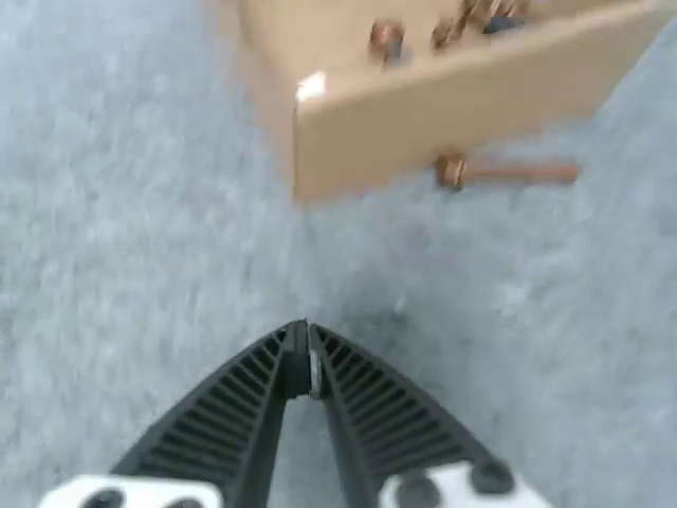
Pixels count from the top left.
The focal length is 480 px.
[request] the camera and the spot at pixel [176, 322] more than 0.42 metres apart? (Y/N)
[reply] N.
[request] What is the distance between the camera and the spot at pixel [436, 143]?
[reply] Around 0.241 metres.
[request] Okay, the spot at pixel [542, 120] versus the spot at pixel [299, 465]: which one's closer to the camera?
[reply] The spot at pixel [299, 465].
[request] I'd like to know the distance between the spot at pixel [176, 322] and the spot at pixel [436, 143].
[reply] Around 0.150 metres.
